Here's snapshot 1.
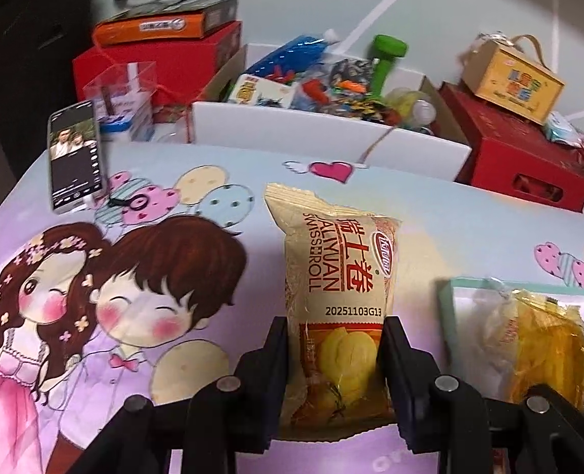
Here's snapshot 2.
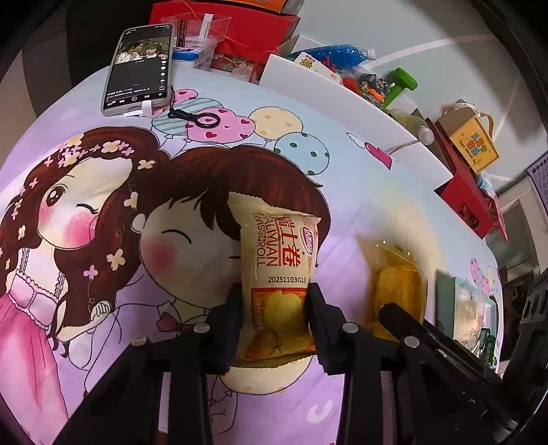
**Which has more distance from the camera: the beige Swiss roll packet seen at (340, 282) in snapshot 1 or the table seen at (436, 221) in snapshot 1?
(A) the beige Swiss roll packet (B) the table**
(B) the table

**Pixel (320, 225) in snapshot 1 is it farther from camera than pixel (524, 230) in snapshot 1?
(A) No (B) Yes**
(A) No

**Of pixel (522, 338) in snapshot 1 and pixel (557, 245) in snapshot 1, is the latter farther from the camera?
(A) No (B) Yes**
(B) Yes

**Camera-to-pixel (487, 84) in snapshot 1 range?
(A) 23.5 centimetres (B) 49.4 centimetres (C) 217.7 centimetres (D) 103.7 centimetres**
(B) 49.4 centimetres

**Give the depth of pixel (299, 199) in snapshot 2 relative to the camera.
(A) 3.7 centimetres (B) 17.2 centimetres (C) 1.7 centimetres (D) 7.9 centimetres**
(B) 17.2 centimetres

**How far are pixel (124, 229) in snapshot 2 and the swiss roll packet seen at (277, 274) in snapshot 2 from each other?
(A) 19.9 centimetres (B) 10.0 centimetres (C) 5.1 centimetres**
(B) 10.0 centimetres

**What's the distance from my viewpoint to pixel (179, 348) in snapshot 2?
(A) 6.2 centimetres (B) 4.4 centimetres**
(A) 6.2 centimetres

